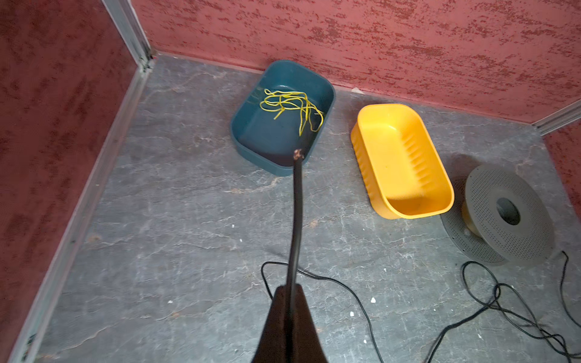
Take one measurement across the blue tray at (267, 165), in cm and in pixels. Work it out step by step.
Real size ~ 17.2 cm
Opposite edges: (247, 97), (317, 137)
Size in pixels = sqrt((317 - 247)**2 + (137 - 97)**2) = 81 px
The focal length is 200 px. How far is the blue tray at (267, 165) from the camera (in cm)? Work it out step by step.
Distance = focal length * real size / size in pixels = 200 * 17.2 / 81 = 42.5 cm
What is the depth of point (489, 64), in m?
0.493
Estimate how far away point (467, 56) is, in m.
0.478
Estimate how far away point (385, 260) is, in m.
0.410
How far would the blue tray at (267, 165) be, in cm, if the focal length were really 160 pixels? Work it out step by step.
Distance = focal length * real size / size in pixels = 160 * 17.2 / 81 = 34.0 cm
